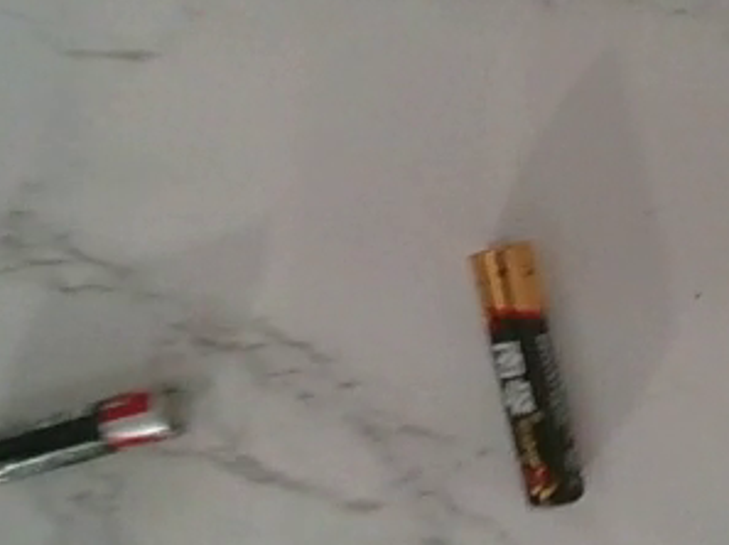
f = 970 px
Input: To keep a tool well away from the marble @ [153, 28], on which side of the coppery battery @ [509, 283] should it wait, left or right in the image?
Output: Right.
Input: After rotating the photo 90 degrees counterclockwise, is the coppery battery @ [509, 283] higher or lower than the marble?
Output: Higher.
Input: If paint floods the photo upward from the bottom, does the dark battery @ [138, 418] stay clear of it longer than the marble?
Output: No.
